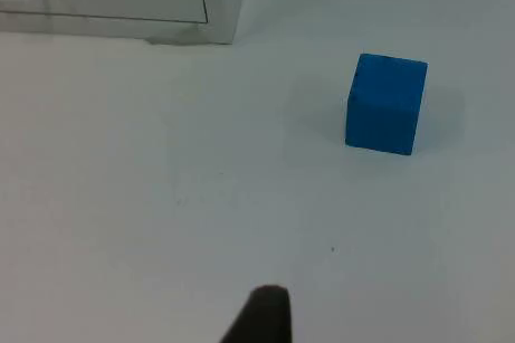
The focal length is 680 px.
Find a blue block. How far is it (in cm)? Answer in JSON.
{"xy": [387, 104], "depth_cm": 46.2}
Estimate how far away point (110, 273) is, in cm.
43.4
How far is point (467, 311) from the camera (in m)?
0.419
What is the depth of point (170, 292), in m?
0.426
